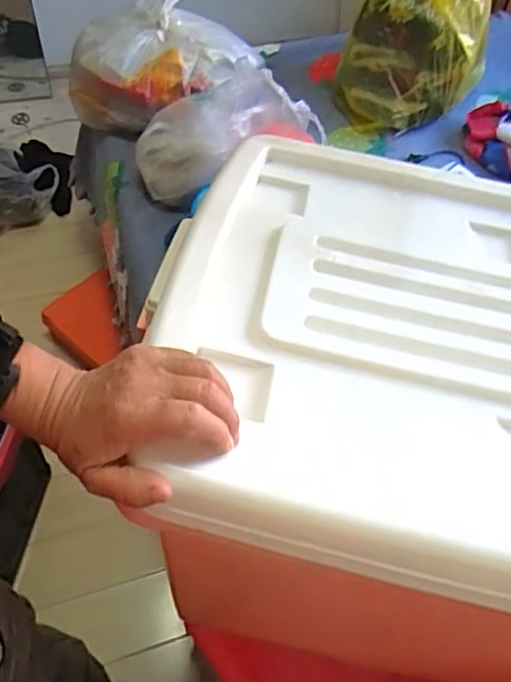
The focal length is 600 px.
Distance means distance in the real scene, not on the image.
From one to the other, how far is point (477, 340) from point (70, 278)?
1.363 meters

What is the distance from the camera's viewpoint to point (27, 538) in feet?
4.225

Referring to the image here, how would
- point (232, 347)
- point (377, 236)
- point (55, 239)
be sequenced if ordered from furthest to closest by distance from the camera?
1. point (55, 239)
2. point (377, 236)
3. point (232, 347)

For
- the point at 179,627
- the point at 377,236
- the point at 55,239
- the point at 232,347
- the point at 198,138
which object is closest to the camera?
the point at 232,347

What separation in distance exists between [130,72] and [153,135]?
166 mm

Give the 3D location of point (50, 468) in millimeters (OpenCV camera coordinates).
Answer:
(-451, 277, 1351)

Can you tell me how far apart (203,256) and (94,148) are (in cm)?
92.0

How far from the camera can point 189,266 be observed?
0.522m

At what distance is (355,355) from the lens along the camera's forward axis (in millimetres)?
491

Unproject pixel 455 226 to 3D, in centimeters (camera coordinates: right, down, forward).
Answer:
(21.1, -12.1, 63.2)

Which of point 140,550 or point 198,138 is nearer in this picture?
point 198,138

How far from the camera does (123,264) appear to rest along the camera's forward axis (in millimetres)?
1264

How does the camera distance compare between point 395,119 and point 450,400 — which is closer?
point 450,400

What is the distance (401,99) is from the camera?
1.266 meters

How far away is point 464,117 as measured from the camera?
137.1 cm

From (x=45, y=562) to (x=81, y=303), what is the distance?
1.914 feet

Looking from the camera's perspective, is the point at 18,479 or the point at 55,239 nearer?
the point at 18,479

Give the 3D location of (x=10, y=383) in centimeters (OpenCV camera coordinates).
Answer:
(-15.8, 2.7, 39.3)

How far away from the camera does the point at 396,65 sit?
1239mm

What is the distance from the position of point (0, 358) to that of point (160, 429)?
0.384ft

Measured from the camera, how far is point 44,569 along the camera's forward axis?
4.163 ft

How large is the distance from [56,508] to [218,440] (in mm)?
1072

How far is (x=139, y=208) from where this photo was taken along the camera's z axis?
1178 millimetres
